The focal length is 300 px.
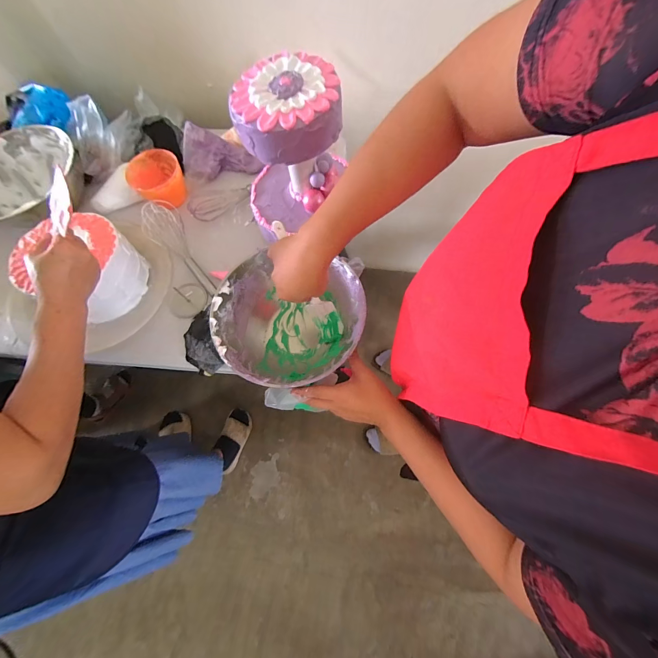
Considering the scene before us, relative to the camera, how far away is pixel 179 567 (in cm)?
108.9

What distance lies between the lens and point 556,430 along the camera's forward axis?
0.172m

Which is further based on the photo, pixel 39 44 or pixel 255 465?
pixel 255 465

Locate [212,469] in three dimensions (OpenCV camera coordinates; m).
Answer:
(-0.327, 0.395, 0.856)

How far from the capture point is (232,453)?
1.122m

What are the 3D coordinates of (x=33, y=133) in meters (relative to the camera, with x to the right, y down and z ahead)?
(-0.674, -0.445, 0.692)

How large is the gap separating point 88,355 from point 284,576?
97.0 cm

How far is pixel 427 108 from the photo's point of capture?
0.889 feet

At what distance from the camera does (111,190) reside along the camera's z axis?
66.0 cm

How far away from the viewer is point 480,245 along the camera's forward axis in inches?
8.84

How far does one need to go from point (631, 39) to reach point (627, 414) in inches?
7.74

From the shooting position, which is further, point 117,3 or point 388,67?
point 117,3

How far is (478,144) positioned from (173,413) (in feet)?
4.435

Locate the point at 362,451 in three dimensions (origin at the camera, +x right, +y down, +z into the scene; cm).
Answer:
(13.5, 48.7, 120.6)

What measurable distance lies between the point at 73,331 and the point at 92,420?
3.267 ft

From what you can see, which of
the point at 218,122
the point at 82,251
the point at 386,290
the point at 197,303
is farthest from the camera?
the point at 386,290

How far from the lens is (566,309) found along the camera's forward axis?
6.97 inches

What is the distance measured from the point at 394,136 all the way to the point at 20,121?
0.900 metres

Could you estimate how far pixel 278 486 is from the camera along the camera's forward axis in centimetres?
113.7

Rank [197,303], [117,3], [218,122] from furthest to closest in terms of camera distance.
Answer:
[218,122], [117,3], [197,303]

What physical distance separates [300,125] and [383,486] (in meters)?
1.172

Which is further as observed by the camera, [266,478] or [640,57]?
[266,478]

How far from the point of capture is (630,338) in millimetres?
155
